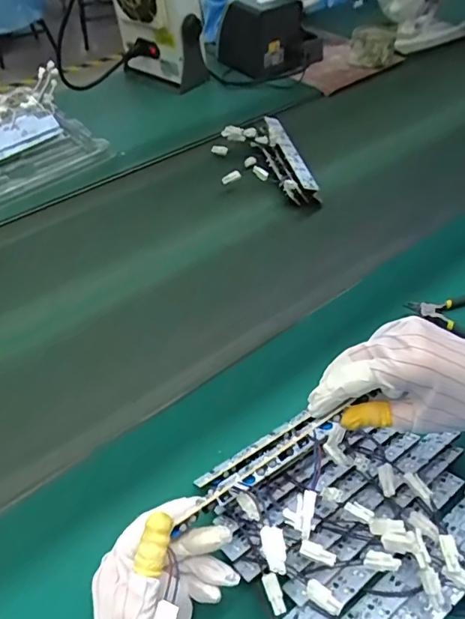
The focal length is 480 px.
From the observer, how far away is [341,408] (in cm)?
33.1

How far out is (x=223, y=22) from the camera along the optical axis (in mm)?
1001

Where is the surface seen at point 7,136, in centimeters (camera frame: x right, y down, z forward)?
(-37.4, -28.9, 79.9)

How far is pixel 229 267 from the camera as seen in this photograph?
0.661m

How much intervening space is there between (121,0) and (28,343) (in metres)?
0.732

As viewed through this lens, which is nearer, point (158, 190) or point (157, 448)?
point (157, 448)

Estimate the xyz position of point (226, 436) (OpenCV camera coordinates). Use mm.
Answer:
(-6, 126, 478)

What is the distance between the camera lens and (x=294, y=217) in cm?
68.1

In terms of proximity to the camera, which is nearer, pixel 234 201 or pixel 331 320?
pixel 331 320

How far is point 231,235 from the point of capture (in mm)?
715

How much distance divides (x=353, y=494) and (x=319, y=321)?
18.1 centimetres

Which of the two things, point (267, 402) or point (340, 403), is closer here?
point (340, 403)

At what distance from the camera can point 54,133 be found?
2.732 feet

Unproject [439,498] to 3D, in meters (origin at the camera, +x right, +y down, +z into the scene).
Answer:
(0.172, 0.158, 0.401)

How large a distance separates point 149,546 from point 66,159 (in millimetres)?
667

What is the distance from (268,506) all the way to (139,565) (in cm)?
12.6

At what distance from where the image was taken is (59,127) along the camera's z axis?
2.733 ft

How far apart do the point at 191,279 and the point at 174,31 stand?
530 millimetres

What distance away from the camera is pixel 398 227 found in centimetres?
81.4

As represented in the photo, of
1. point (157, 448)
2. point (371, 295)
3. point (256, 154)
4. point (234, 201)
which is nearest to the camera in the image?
point (157, 448)

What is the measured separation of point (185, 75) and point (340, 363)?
0.813 m

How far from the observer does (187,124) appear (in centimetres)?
101.0

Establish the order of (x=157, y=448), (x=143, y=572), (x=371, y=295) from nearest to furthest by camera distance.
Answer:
(x=143, y=572) < (x=157, y=448) < (x=371, y=295)
